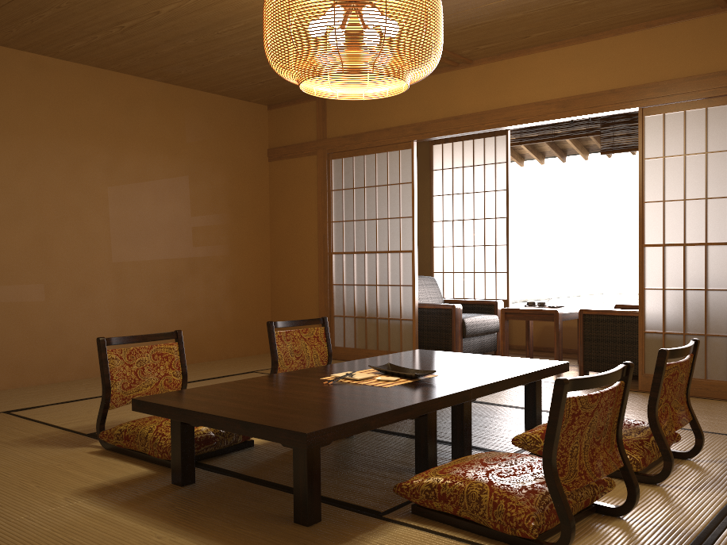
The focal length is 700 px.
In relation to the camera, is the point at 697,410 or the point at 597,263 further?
the point at 597,263

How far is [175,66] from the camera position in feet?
18.8

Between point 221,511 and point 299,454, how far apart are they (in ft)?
1.36

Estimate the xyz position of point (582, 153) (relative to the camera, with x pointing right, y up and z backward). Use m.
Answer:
(2.61, 1.42, -8.36)

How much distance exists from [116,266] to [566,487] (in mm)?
4652

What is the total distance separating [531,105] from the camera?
5257 millimetres

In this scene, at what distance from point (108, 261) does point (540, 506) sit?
179 inches

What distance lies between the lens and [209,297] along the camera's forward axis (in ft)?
21.6

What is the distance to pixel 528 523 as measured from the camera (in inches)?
83.4

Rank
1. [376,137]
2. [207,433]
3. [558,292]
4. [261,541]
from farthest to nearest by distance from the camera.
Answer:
[558,292] > [376,137] > [207,433] > [261,541]

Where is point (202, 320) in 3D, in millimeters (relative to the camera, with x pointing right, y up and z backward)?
(-1484, -448, -6530)

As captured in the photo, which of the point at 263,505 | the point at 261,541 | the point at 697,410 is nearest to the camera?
the point at 261,541

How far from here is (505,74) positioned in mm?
5408

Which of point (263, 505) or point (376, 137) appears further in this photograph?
point (376, 137)

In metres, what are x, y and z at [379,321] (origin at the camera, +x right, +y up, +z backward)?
(0.22, -0.66, -9.35)

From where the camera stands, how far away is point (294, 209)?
22.7 feet

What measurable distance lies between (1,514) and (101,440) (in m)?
0.92

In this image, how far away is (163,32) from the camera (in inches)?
193

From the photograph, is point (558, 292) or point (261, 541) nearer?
point (261, 541)

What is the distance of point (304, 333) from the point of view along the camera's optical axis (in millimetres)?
4545

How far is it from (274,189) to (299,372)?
389 cm

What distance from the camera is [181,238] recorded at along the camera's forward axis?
635cm

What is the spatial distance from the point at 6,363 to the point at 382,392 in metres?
3.53
